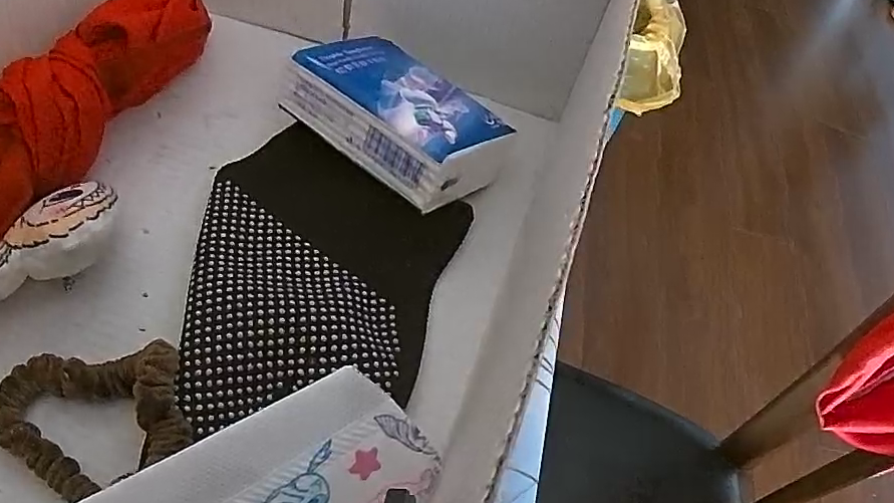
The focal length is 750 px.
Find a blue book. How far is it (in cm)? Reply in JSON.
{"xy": [403, 117], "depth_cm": 24.0}
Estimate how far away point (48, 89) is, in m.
0.222
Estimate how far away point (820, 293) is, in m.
1.230
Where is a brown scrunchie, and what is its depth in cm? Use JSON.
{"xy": [82, 404], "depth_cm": 21.7}
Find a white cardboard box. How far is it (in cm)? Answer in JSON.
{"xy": [544, 303], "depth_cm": 14.5}
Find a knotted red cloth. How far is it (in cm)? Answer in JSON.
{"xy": [32, 133], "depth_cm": 21.8}
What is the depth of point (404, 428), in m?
0.194
